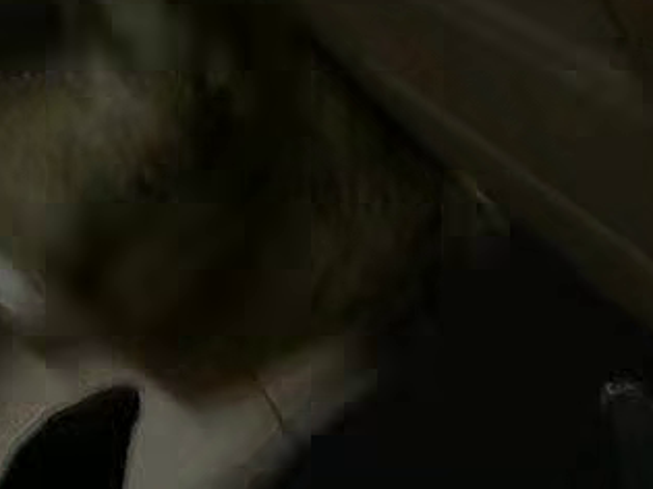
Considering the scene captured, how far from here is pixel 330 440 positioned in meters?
0.855

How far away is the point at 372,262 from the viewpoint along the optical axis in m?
0.854

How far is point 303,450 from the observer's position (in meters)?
0.841

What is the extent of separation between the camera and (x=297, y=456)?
0.833 m

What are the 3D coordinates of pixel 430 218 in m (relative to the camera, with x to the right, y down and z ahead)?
(0.106, -0.026, 0.868)

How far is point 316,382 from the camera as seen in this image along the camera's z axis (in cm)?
86.0

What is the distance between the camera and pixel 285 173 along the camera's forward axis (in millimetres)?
841

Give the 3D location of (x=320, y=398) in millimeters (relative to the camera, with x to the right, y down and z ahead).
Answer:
(-7, 160, 861)

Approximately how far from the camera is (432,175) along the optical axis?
33.83 inches

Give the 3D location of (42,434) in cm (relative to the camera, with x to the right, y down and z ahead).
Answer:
(-3.2, 2.1, 9.2)

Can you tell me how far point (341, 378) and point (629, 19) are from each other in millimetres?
654

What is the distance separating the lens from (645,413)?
9.6 cm

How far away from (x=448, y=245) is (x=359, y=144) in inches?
5.57

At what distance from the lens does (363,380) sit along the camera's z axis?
0.882 metres
